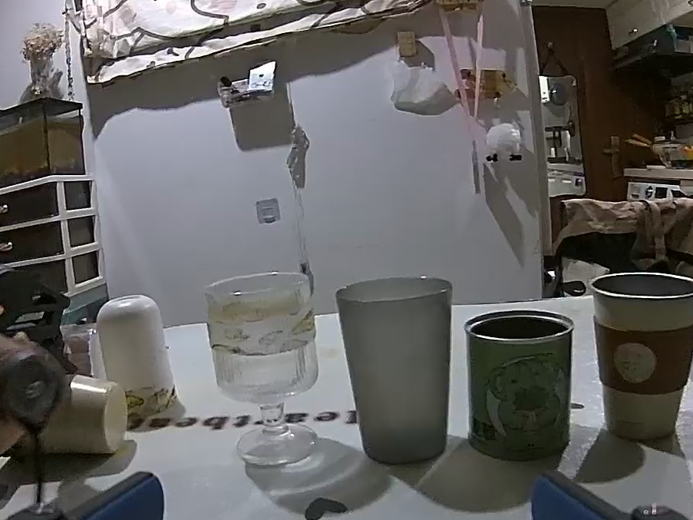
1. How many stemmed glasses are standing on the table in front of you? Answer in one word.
One
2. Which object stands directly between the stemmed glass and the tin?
The grey tumbler.
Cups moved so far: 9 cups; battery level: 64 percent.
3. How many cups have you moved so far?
I have moved 9 cups so far.
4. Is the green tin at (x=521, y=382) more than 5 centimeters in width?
yes
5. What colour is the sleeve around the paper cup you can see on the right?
The sleeve is brown.
